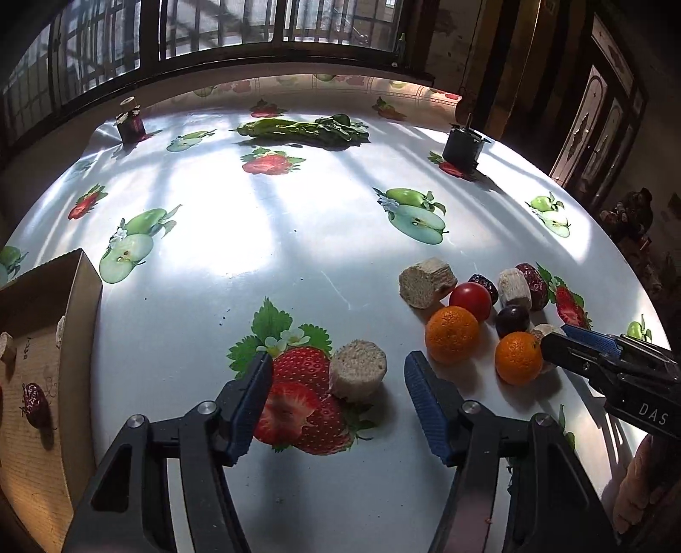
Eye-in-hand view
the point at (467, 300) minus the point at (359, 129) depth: -0.237 m
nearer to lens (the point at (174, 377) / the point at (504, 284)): The point at (174, 377)
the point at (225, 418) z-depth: 0.070 m
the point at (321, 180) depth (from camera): 0.255 m
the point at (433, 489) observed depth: 0.097 m
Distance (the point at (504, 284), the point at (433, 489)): 0.150 m
